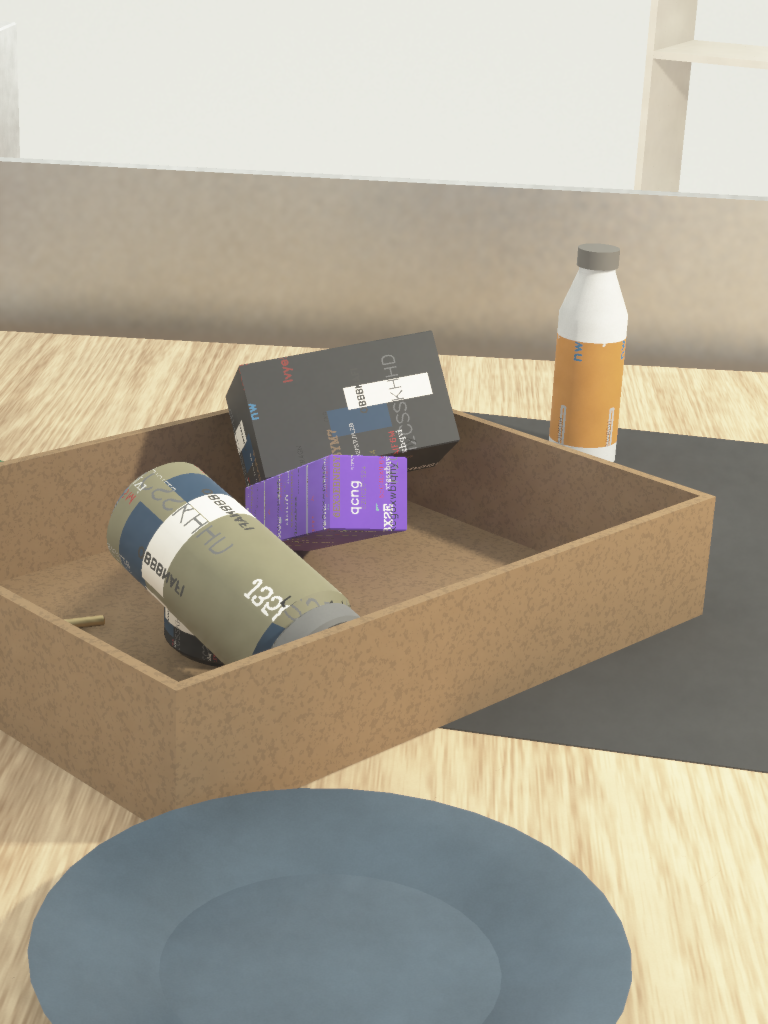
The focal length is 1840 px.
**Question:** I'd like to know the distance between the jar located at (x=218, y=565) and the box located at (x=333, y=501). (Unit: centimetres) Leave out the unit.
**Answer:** 8.0

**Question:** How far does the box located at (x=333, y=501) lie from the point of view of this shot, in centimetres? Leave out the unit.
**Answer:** 96.2

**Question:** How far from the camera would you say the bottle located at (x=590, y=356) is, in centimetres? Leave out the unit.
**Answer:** 131.1

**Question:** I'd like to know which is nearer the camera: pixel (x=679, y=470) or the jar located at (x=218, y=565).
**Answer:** jar located at (x=218, y=565)

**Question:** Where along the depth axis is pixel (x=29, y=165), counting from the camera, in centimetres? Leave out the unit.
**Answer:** 161.8

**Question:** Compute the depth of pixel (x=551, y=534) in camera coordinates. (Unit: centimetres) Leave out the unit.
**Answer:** 116.1

